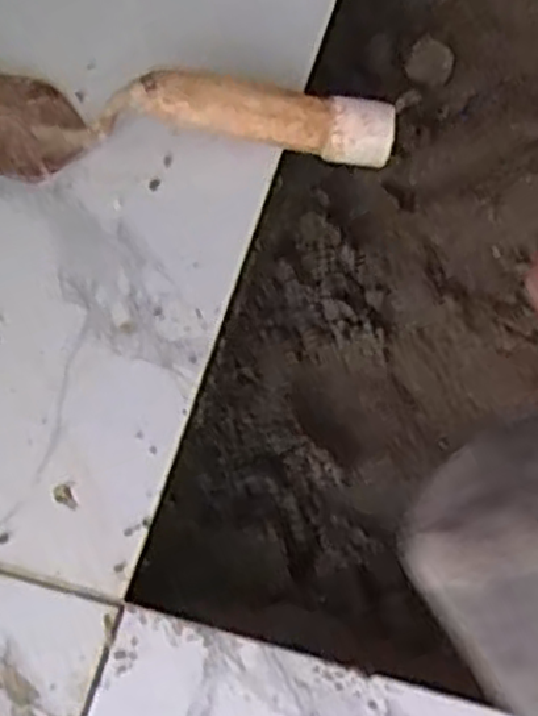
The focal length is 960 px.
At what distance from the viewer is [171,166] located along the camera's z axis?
0.477 m

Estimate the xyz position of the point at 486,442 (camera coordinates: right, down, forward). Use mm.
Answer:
(54, 21, 242)

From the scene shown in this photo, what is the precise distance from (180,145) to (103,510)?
19.7 centimetres

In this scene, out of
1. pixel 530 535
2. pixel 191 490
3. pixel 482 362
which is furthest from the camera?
pixel 482 362

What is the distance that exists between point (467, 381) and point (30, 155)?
0.244 metres

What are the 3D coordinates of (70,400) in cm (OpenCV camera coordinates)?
(-8.4, 1.8, 40.5)

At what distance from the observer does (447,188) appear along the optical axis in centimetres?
54.7

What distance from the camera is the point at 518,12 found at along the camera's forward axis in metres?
0.622

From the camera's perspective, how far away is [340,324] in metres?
0.491

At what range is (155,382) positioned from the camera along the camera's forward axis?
0.411 meters

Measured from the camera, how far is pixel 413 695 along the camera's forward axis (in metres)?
0.342

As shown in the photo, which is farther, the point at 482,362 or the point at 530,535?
the point at 482,362

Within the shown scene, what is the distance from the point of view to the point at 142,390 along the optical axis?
40.9cm

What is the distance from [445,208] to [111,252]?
197 mm

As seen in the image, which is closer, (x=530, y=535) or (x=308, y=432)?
(x=530, y=535)

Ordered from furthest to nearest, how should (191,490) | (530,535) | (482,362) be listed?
(482,362) > (191,490) > (530,535)

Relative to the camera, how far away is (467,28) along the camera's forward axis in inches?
24.27

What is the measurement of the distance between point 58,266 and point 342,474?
0.536 feet

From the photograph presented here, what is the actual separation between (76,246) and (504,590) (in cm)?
29.3

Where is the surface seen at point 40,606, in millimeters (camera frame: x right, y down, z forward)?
(-85, 92, 357)

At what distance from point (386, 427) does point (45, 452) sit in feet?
0.550

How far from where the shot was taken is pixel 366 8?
621 millimetres
